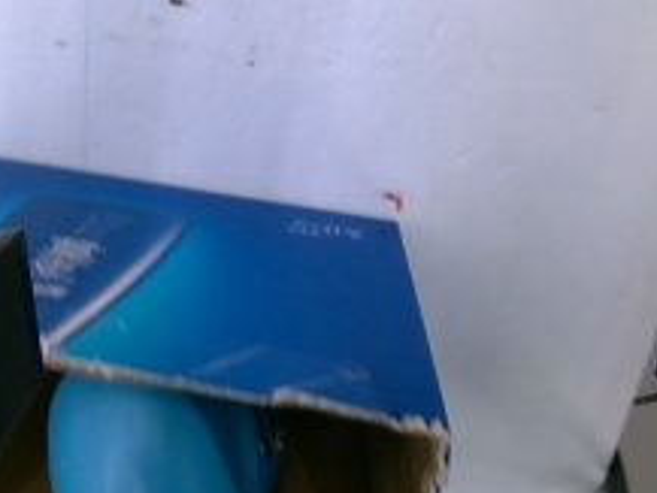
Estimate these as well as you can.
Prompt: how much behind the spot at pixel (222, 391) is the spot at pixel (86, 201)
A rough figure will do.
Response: ~11 cm

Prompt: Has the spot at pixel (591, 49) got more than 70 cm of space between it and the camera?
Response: No

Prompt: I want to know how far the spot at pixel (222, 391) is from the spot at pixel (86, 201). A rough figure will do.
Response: ~14 cm

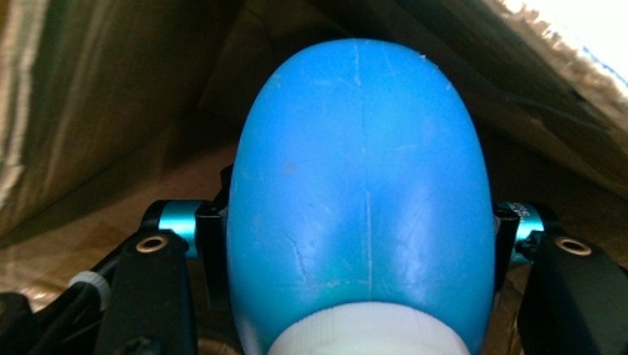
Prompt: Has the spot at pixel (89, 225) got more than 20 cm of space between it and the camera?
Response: No

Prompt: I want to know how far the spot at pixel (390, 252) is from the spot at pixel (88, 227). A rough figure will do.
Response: ~8 cm

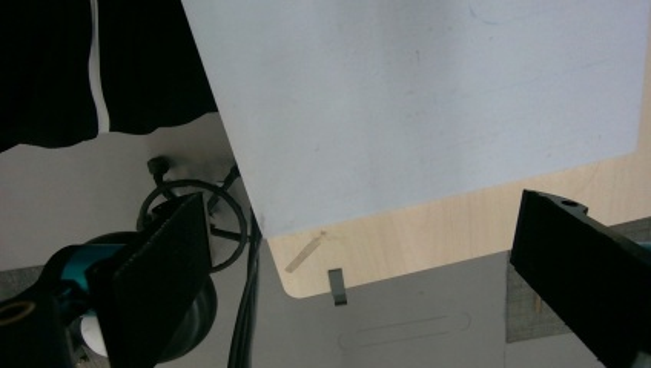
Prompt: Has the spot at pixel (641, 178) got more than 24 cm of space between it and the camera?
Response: Yes

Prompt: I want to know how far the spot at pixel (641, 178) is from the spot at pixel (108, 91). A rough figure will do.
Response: ~76 cm

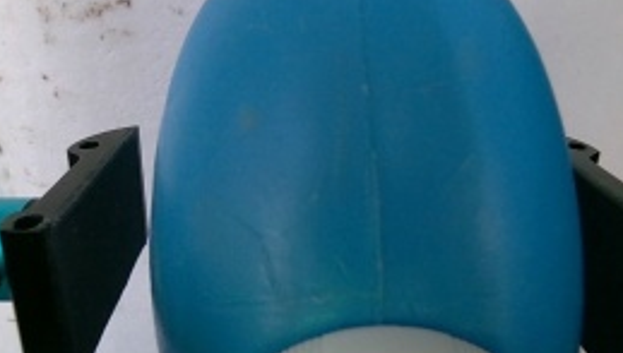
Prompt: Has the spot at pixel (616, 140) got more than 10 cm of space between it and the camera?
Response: Yes

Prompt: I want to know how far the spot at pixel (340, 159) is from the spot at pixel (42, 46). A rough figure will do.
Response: ~19 cm

